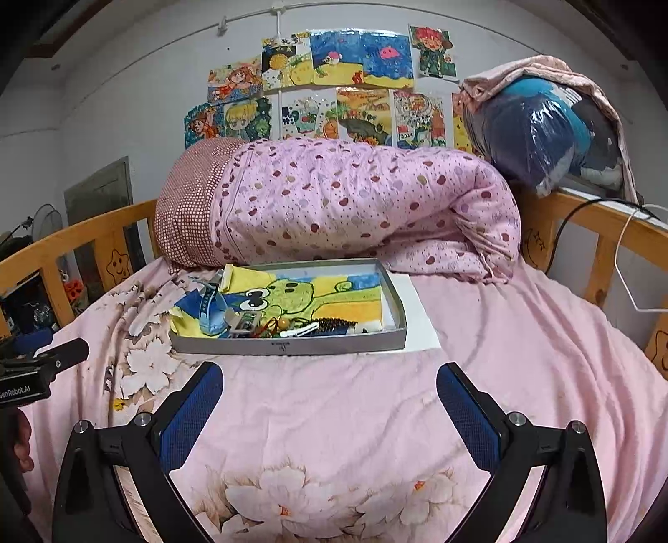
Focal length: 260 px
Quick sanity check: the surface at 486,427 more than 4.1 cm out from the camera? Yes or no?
Yes
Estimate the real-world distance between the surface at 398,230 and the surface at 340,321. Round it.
About 28 cm
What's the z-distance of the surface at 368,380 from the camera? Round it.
About 28 cm
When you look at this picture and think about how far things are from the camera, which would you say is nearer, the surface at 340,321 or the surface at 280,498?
The surface at 280,498
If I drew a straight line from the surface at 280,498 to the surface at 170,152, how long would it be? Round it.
About 156 cm
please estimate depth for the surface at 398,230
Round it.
About 55 cm
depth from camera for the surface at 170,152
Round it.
About 108 cm
